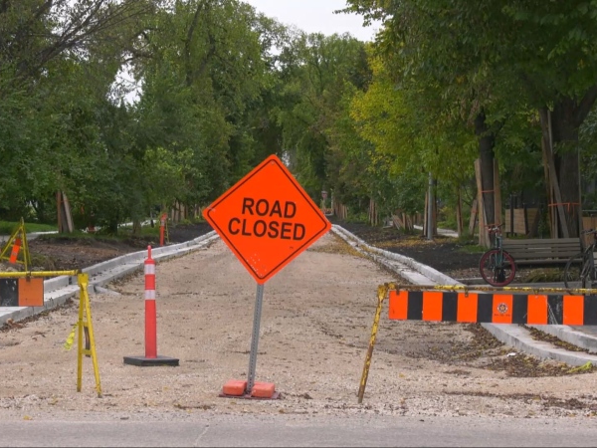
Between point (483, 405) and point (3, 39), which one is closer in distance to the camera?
point (483, 405)

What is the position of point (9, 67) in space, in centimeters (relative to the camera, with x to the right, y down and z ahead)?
(-619, -336, 2410)

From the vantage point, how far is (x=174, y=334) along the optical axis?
15.0 metres

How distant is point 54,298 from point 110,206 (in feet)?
66.1

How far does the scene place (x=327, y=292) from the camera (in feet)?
74.7

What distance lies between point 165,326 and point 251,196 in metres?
6.67

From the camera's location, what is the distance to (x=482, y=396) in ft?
32.8

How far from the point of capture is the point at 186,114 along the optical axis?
1539 inches

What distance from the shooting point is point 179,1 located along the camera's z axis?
47.7 metres

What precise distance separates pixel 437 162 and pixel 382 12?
421cm

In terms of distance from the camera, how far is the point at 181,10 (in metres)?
48.0

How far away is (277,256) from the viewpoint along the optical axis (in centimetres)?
977

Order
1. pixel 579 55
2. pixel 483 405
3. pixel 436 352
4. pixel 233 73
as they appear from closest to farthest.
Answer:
pixel 483 405
pixel 436 352
pixel 579 55
pixel 233 73

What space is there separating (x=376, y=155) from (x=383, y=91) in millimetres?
11145

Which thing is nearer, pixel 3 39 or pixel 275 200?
pixel 275 200

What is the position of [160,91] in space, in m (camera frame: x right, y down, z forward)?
(-4.69, -4.52, 38.46)

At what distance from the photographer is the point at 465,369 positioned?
12523mm

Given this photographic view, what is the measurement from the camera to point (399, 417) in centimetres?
863

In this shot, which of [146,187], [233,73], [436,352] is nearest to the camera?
[436,352]

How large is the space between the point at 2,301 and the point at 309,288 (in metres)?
14.1

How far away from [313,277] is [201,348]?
533 inches

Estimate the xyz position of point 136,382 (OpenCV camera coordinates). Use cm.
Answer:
(-149, 146, 1038)

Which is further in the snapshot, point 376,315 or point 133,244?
point 133,244
